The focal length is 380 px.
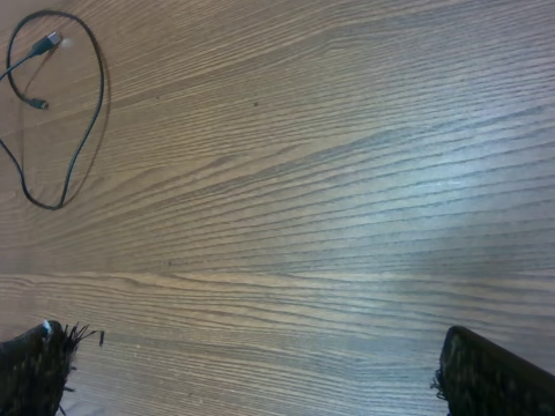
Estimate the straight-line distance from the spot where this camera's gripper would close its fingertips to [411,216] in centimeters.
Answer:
24.6

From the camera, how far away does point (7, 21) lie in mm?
561

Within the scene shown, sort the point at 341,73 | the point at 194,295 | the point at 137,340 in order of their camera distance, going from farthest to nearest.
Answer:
the point at 137,340 → the point at 194,295 → the point at 341,73

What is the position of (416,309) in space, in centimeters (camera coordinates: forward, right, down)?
(30.7, 11.2, 8.2)

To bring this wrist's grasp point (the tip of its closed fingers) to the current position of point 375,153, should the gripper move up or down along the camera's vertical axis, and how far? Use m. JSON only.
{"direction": "up", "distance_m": 0.081}

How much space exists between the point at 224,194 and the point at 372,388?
224 millimetres

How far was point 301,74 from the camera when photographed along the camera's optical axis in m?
0.356

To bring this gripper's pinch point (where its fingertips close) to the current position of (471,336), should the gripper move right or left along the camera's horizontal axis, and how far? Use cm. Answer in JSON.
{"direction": "right", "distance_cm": 4.8}

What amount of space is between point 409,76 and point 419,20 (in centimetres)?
4.7

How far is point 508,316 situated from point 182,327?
303mm

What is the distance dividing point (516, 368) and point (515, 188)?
25.2cm

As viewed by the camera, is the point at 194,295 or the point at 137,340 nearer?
the point at 194,295

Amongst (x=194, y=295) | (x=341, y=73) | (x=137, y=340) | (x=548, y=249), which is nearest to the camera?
(x=548, y=249)

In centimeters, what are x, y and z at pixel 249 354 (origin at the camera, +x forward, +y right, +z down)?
(36.8, -2.8, 14.4)

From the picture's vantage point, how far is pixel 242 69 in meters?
0.383

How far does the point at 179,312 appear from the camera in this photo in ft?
1.326

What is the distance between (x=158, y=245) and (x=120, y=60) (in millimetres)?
237

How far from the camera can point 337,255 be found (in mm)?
335

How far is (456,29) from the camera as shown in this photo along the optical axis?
302 millimetres

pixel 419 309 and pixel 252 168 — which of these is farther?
pixel 252 168

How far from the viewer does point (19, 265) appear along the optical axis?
0.527m

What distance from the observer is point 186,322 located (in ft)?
1.312

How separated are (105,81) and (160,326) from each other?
311mm

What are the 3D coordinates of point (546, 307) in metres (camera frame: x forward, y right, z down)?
(0.272, 0.190, 0.071)

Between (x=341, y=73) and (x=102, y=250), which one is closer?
(x=341, y=73)

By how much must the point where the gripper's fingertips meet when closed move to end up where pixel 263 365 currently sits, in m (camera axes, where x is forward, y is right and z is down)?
(0.267, -0.010, 0.118)

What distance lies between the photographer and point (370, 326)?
0.322 meters
